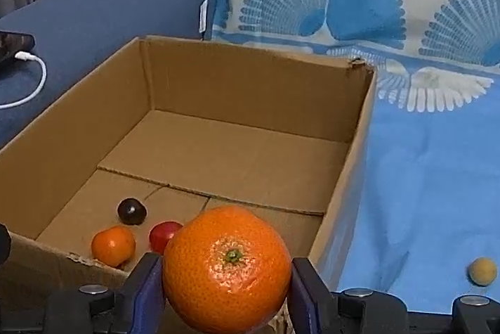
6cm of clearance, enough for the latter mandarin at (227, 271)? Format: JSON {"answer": true}
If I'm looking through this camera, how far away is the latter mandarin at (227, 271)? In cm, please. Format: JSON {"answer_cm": 12.7}
